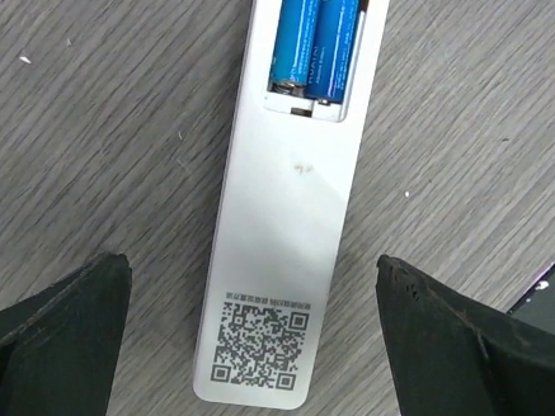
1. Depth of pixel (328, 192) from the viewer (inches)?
5.5 in.
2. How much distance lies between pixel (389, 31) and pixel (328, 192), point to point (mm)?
56 mm.
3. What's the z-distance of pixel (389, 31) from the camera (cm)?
15.3 cm.
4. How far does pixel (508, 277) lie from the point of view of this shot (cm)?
17.3 cm.
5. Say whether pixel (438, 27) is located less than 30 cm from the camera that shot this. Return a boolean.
True
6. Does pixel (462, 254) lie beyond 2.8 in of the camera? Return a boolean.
True
